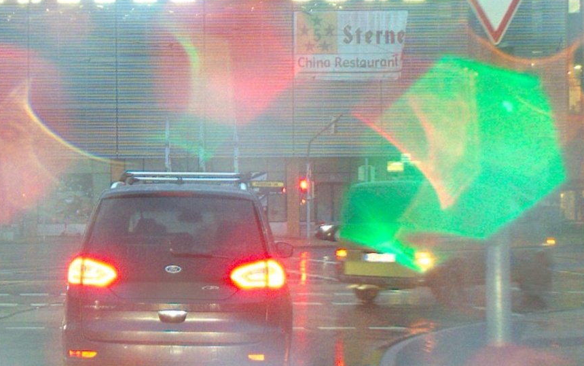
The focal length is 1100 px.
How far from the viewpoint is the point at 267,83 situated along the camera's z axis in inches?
2642

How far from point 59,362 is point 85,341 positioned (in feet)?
0.79

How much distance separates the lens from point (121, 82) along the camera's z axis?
66.2 m

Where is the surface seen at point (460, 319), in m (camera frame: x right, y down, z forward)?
(1.88, 1.46, 12.56)

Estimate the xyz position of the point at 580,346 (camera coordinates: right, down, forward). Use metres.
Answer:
(3.12, 1.69, 12.25)

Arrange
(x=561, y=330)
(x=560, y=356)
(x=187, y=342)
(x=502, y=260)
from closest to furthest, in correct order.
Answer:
(x=187, y=342) < (x=560, y=356) < (x=561, y=330) < (x=502, y=260)

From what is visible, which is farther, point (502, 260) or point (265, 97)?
point (265, 97)

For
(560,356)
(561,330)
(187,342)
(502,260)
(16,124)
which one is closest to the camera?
(187,342)

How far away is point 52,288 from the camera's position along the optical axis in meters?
7.80

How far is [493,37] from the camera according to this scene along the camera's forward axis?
1252cm

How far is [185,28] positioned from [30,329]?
59.9 m

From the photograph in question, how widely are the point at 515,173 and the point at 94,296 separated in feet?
211

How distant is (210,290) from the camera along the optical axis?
312 inches

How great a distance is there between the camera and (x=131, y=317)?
7.93 metres

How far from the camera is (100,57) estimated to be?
217ft

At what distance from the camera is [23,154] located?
215 feet

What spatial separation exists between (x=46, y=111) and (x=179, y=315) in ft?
196

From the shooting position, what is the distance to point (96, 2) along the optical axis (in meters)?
66.1

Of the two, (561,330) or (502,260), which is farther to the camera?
(502,260)

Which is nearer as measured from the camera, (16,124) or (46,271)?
(46,271)

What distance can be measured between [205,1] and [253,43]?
382cm

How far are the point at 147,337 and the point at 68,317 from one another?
608 millimetres

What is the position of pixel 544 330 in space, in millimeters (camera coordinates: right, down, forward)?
(3150, 1762, 14084)
